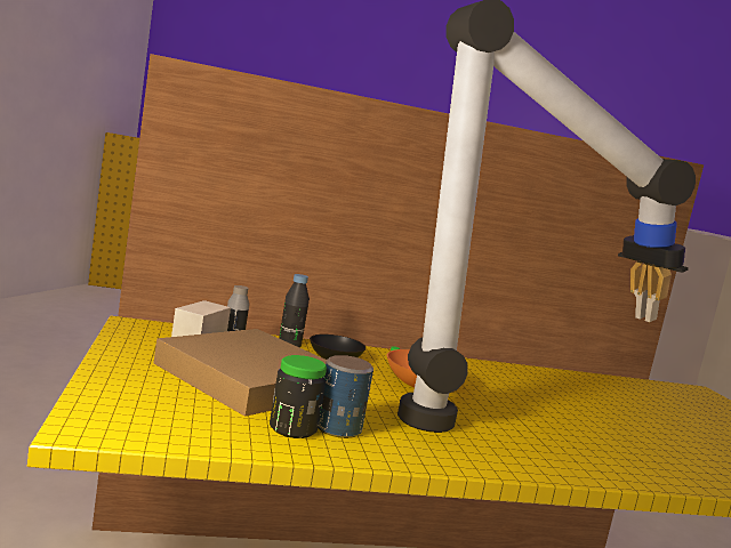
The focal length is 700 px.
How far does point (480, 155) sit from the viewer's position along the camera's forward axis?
1098 millimetres

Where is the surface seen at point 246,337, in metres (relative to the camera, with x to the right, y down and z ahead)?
(-0.227, 0.120, 1.330)

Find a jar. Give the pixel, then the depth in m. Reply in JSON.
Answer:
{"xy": [298, 396], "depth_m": 1.015}

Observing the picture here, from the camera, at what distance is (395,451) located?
1.052 meters

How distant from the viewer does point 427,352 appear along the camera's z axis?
1.153 meters

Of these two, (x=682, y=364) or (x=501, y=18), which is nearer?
(x=501, y=18)

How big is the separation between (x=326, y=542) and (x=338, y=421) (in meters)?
1.039

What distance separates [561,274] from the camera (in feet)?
6.308

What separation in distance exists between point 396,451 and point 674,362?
1942mm

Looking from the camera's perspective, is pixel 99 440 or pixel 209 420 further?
pixel 209 420

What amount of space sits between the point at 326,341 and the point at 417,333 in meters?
0.441

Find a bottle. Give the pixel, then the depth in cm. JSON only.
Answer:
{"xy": [238, 308], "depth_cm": 145.1}

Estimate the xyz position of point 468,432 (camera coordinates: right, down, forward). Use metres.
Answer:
(0.175, 0.268, 1.184)

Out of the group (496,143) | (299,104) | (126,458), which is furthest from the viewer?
(496,143)

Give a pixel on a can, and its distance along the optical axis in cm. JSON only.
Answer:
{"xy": [345, 396], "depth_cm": 104.9}

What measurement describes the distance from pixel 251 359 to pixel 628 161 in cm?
71.6

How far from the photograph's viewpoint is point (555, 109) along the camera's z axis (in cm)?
111.7

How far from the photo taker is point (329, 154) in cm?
173.6

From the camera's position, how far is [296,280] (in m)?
1.466

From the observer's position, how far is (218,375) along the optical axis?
1.118 metres
